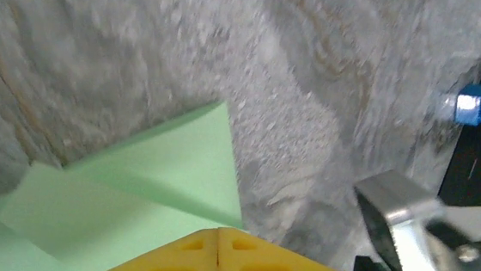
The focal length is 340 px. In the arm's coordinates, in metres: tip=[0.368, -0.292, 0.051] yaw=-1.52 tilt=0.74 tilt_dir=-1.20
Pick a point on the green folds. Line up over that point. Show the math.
Green folds: pixel (147, 188)
Going straight down, the gripper lands at: (157, 207)
Gap right in the image ≈ -0.003 m
Gap up in the image ≈ 0.007 m
Image right, in the arm's axes = (cos(yaw), sin(yaw)) = (cos(-1.52), sin(-1.52)) = (0.051, -0.999)
Image up, in the arm's axes = (-sin(yaw), cos(yaw)) = (0.999, 0.051)
Move = gap right × image right + gap up × image up = -0.003 × (0.051, -0.999) + 0.007 × (0.999, 0.051) = (0.007, 0.003) m
Target = tip + move = (0.368, -0.292) + (0.007, 0.003) = (0.375, -0.289) m
Length of the move = √(0.007² + 0.003²) = 0.008 m
Lined up already (within 0.02 m)? 0.008 < 0.02, so yes
